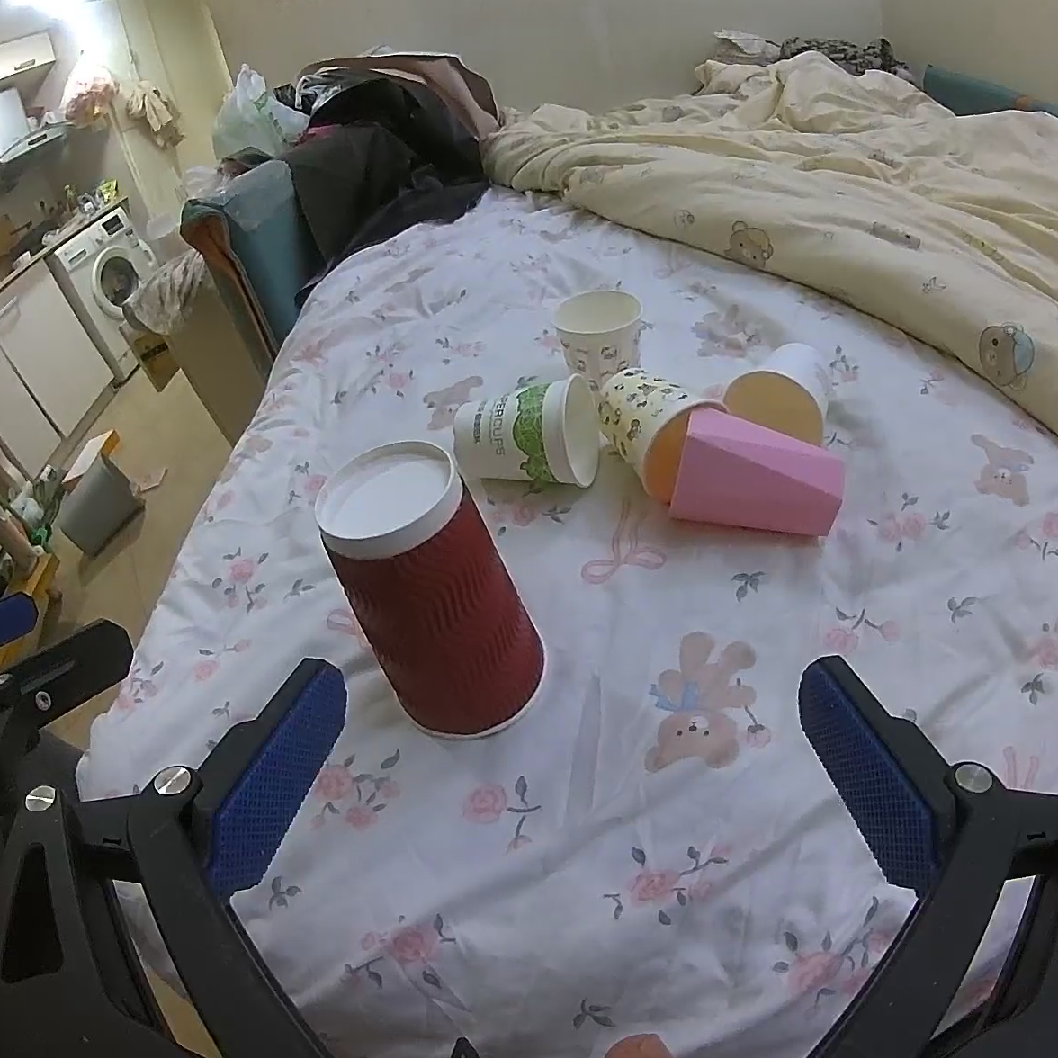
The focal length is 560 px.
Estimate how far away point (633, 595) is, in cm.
30.4
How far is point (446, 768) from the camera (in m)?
0.245
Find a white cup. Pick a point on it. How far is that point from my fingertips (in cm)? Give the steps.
Where the fingertips would meet: at (576, 658), depth: about 12.9 cm
White cup: at (596, 327), depth: about 38.5 cm
Ahead = object depth - fingertip depth = 38.5 - 12.9 = 25.6 cm
Right of the fingertips: about 1.6 cm
Down from the fingertips: about -16.5 cm
Total distance = sqrt(ahead^2 + right^2 + down^2) = sqrt(25.6^2 + 1.6^2 + (-16.5)^2) = 30.5 cm
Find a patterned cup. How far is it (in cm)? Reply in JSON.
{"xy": [416, 561], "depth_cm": 19.6}
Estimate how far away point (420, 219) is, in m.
0.812
